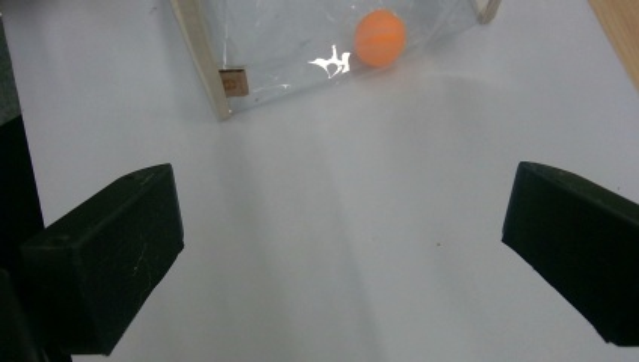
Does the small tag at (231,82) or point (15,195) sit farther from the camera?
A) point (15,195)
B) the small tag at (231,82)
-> A)
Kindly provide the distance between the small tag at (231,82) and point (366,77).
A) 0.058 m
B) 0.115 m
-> B)
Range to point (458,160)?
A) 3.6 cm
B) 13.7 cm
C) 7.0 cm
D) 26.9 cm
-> D)
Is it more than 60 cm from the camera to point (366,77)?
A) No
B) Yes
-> A)
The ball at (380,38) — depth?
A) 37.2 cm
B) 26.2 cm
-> B)
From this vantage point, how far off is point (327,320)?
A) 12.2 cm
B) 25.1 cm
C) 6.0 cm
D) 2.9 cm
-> B)
